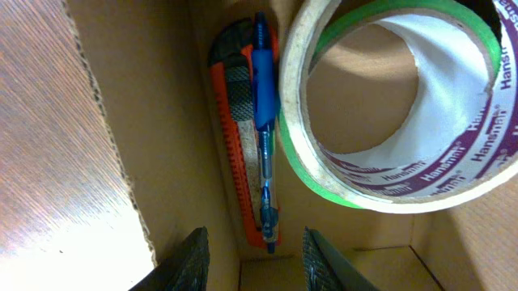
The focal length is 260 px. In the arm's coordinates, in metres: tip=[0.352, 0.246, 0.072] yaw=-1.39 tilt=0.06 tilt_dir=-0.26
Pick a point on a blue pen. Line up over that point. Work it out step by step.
Blue pen: pixel (263, 121)
Going straight down, the gripper lands at: (254, 164)
Offset right in the image ≈ 0.004 m
Offset up in the image ≈ 0.028 m
Image right, in the arm's axes = (cos(yaw), sin(yaw)) = (cos(-1.39), sin(-1.39)) = (0.180, -0.984)
Image up, in the arm's axes = (-sin(yaw), cos(yaw)) = (0.984, 0.180)
Move = offset right × image right + offset up × image up = 0.004 × (0.180, -0.984) + 0.028 × (0.984, 0.180) = (0.028, 0.001) m
Target = tip + move = (0.352, 0.246) + (0.028, 0.001) = (0.380, 0.247) m
Length of the move = √(0.028² + 0.001²) = 0.028 m
Lined up to begin with (within 0.02 m)? 0.028 ≥ 0.02, so no
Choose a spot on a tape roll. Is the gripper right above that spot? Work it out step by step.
Tape roll: pixel (380, 186)
Going straight down, the gripper lands at: (254, 164)
Offset right in the image ≈ 0.049 m
Offset up in the image ≈ 0.013 m (as if seen from straight overhead; perspective puts the point's pixel below the landing spot)
Image right, in the arm's axes = (cos(yaw), sin(yaw)) = (cos(-1.39), sin(-1.39)) = (0.180, -0.984)
Image up, in the arm's axes = (-sin(yaw), cos(yaw)) = (0.984, 0.180)
Move = offset right × image right + offset up × image up = 0.049 × (0.180, -0.984) + 0.013 × (0.984, 0.180) = (0.022, -0.046) m
Target = tip + move = (0.352, 0.246) + (0.022, -0.046) = (0.374, 0.200) m
Length of the move = √(0.022² + (-0.046)²) = 0.051 m
Lined up (within 0.02 m)? 0.051 ≥ 0.02, so no
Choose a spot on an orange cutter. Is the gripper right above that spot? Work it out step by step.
Orange cutter: pixel (235, 145)
Going straight down, the gripper lands at: (254, 164)
Offset right in the image ≈ -0.011 m
Offset up in the image ≈ 0.010 m
Image right, in the arm's axes = (cos(yaw), sin(yaw)) = (cos(-1.39), sin(-1.39)) = (0.180, -0.984)
Image up, in the arm's axes = (-sin(yaw), cos(yaw)) = (0.984, 0.180)
Move = offset right × image right + offset up × image up = -0.011 × (0.180, -0.984) + 0.010 × (0.984, 0.180) = (0.008, 0.013) m
Target = tip + move = (0.352, 0.246) + (0.008, 0.013) = (0.360, 0.259) m
Length of the move = √(0.008² + 0.013²) = 0.015 m
Lined up (within 0.02 m)? 0.015 < 0.02, so yes
